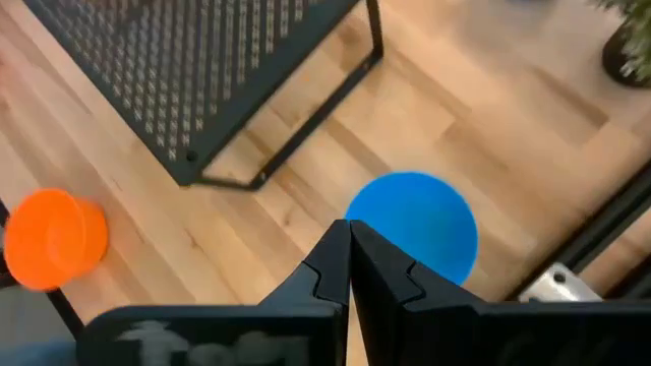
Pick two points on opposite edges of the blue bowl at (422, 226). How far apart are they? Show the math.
Real span: about 11.1 cm
Opposite edges: (368, 184), (477, 249)
Span in the image = sqrt((477 - 368)^2 + (249 - 184)^2) = 127 px
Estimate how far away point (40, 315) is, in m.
0.42
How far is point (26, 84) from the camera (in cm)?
48.2
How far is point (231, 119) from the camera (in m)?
0.25
